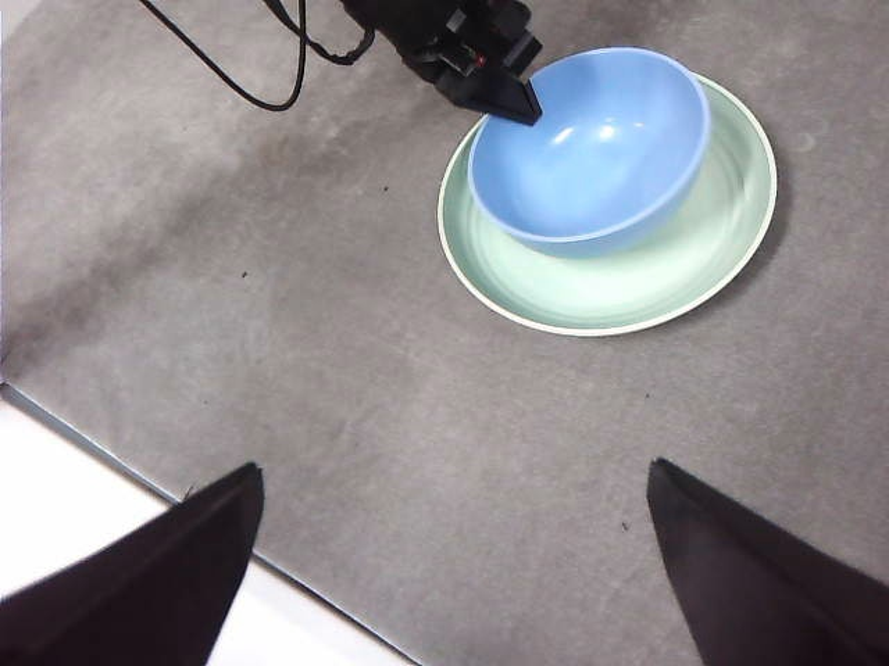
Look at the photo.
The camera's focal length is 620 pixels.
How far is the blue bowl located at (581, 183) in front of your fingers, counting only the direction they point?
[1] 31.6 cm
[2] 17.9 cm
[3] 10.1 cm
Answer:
1
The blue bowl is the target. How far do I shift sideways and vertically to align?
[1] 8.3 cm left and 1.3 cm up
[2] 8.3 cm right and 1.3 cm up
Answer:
2
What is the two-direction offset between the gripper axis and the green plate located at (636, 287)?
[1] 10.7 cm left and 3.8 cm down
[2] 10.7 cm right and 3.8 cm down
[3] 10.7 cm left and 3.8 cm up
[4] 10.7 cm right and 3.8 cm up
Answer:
2
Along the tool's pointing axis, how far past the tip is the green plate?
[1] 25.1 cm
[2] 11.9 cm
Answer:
1
